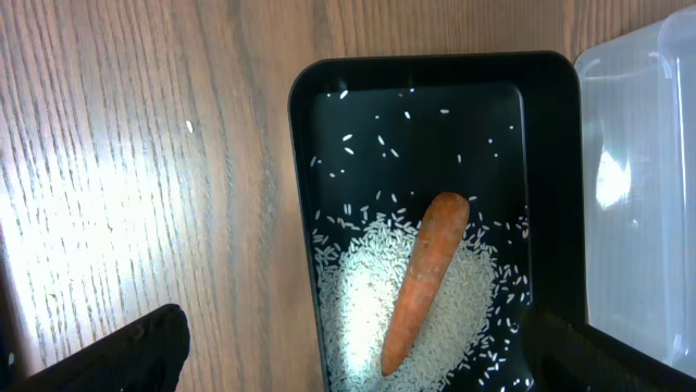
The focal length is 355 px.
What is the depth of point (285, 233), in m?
0.230
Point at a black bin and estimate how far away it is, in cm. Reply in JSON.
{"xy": [307, 163], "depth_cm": 22.3}
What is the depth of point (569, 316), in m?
0.254
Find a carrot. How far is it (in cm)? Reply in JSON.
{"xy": [423, 271], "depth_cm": 22.7}
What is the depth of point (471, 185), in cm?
25.5
